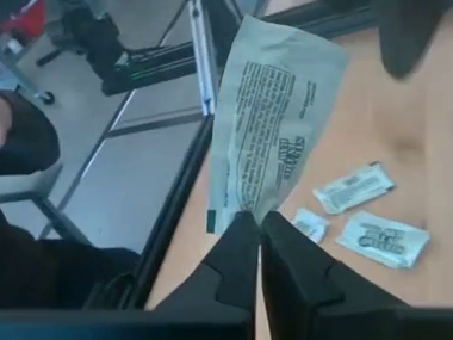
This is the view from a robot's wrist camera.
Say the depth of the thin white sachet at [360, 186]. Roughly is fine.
~33 centimetres

